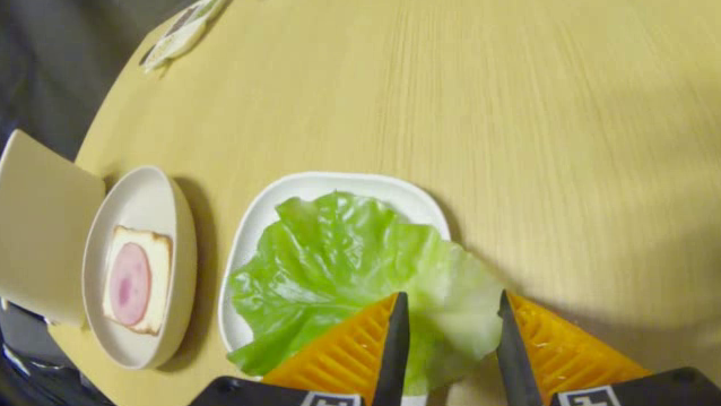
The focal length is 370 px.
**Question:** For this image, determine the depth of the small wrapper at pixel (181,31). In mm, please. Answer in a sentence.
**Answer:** Measured from the camera, the small wrapper at pixel (181,31) is 525 mm away.

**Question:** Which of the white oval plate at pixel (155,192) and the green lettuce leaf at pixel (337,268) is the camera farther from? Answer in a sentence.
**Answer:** Looking at the white oval plate at pixel (155,192) and the green lettuce leaf at pixel (337,268), the one further back is the white oval plate.

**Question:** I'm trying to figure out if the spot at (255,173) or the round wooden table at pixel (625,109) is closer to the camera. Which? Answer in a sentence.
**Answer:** Checking the spot at (255,173) against the round wooden table at pixel (625,109), the one with less depth is the round wooden table at pixel (625,109).

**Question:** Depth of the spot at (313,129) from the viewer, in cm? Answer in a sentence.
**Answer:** The spot at (313,129) has a depth from the camera of 27.3 cm.

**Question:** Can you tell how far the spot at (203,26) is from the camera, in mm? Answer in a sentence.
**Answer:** The spot at (203,26) has a depth from the camera of 495 mm.

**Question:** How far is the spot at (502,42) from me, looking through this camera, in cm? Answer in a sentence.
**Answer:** In this image, the depth of the spot at (502,42) is roughly 22.0 cm.

